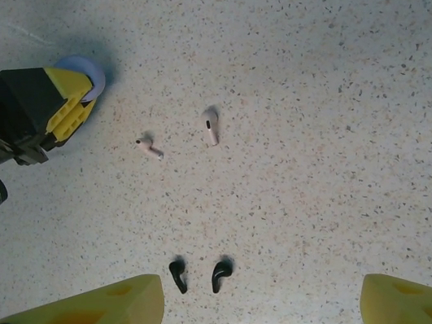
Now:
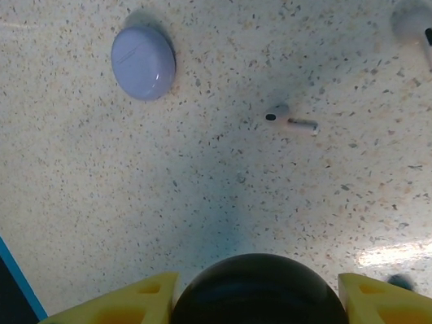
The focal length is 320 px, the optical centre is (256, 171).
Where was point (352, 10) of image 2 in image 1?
[190, 103]
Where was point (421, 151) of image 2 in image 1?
[203, 182]
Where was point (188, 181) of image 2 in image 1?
[89, 171]
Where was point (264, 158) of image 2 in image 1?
[133, 166]
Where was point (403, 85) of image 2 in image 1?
[202, 145]
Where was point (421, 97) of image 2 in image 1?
[207, 153]
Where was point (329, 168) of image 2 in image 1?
[162, 181]
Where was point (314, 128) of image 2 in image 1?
[159, 155]
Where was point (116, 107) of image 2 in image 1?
hidden
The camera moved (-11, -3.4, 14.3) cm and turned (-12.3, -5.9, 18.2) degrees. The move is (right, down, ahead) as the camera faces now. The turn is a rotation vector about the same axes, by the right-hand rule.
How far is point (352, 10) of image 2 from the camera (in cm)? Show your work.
Same point in image 1: (190, 103)
Lens distortion: small
Corrected for the turn = (190, 103) rotated by (12.3, 5.9, -18.2) degrees = (190, 51)
Shift in x = 190 - 352 = -162 px
Pixels from centre = 190 - 256 = -66 px
Depth = (focal length · move right - pixels from centre · move ahead) / shift = (320 · (-11) - (-66) · 14.3) / (-162) = (-3520 - (-943.8)) / (-162) = -2576.2 / (-162) = 15.9 cm
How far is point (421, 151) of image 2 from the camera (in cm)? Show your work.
Same point in image 1: (203, 182)
Lens distortion: small
Corrected for the turn = (203, 182) rotated by (12.3, 5.9, -18.2) degrees = (231, 125)
Shift in x = 231 - 421 = -190 px
Pixels from centre = 231 - 256 = -25 px
Depth = (focal length · move right - pixels from centre · move ahead) / shift = (320 · (-11) - (-25) · 14.3) / (-190) = (-3520 - (-357.5)) / (-190) = -3162.5 / (-190) = 16.6 cm
